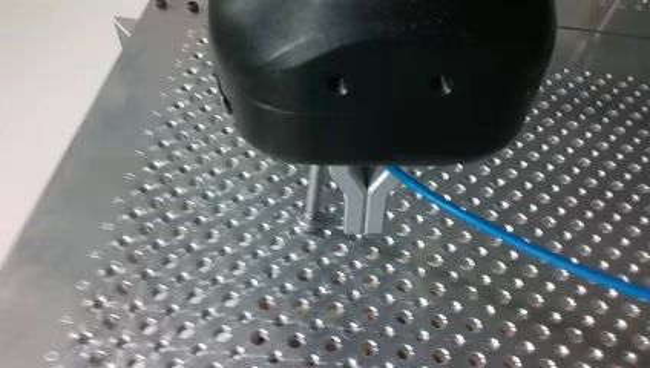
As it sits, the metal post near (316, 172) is 6 cm tall.
